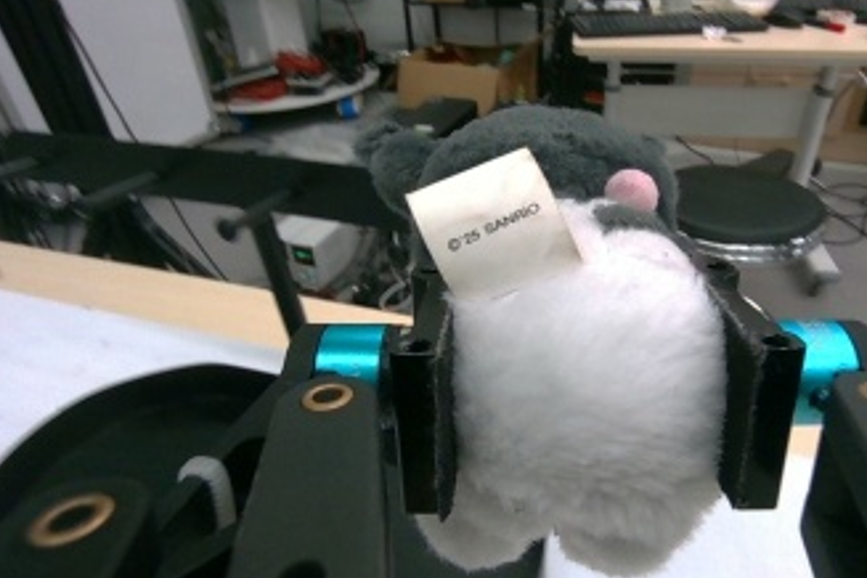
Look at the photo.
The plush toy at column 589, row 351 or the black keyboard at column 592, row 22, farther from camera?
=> the black keyboard
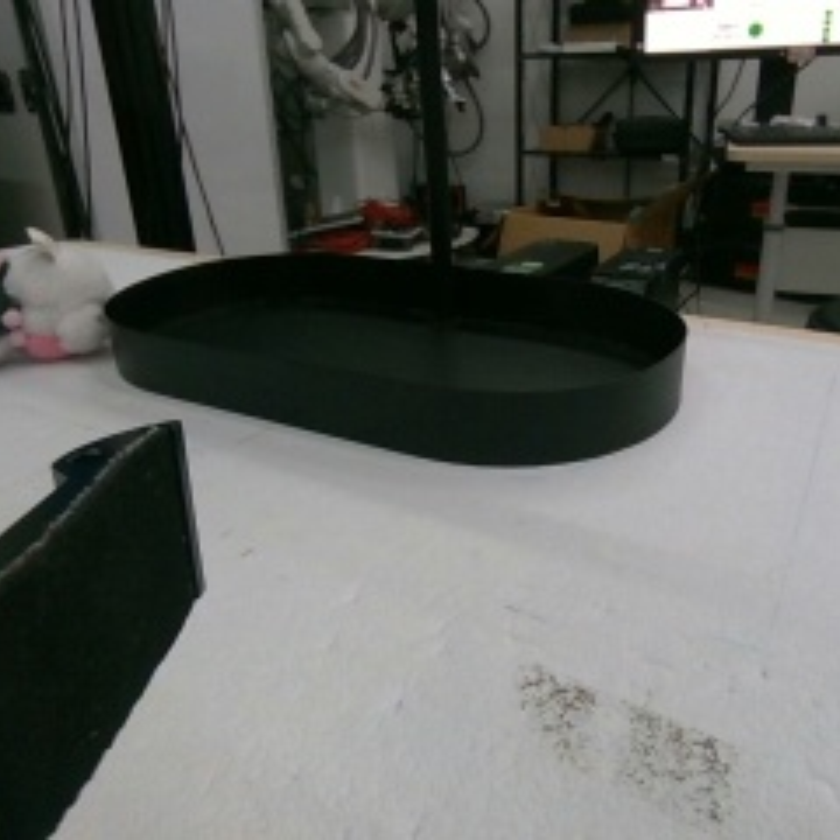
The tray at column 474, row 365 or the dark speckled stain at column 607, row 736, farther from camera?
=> the tray
